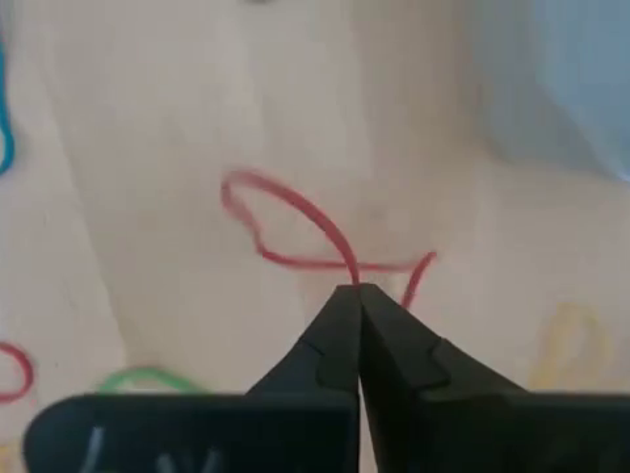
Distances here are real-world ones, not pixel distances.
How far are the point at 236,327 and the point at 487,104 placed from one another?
171 millimetres

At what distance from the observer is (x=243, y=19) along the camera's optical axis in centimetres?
19.2

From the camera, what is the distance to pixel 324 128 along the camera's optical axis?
0.680 ft

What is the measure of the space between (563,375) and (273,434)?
27.8 cm

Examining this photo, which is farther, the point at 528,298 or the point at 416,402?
the point at 528,298

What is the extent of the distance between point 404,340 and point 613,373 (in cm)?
26.1

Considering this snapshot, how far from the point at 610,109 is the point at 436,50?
10.2 centimetres

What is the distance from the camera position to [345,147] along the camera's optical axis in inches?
8.30

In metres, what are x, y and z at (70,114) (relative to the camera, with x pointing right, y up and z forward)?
(-0.110, 0.055, 0.188)

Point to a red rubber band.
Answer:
(280, 224)

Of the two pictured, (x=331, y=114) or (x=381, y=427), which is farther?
(x=331, y=114)

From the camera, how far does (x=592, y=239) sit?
0.243 m

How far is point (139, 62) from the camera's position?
7.41 inches

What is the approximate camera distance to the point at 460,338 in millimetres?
242

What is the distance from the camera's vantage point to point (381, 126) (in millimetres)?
212

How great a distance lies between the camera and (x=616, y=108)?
0.228 metres

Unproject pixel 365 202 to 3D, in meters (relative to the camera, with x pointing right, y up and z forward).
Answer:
(0.025, 0.017, 0.218)

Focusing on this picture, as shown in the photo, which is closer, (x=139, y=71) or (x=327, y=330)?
(x=327, y=330)
